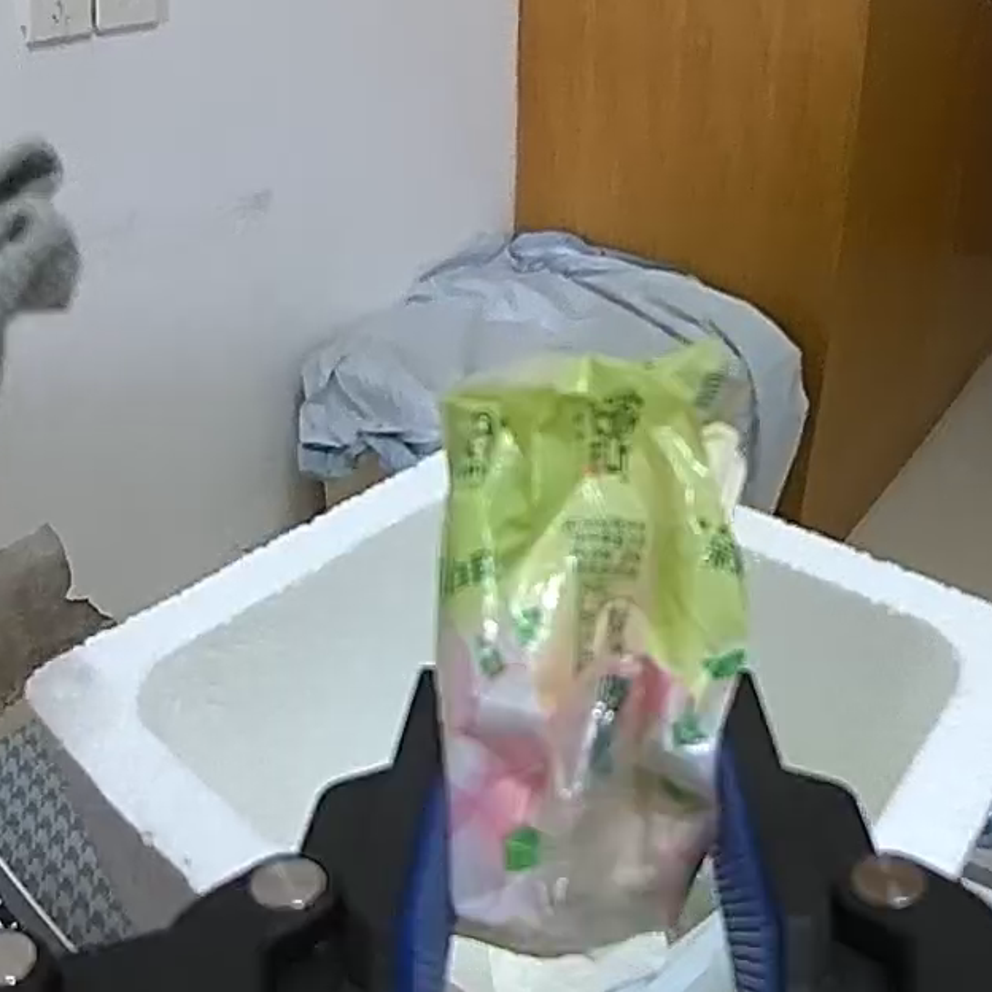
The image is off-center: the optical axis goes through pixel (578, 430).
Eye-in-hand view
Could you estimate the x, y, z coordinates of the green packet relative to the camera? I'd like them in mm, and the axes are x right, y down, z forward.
(1, 17, 107)
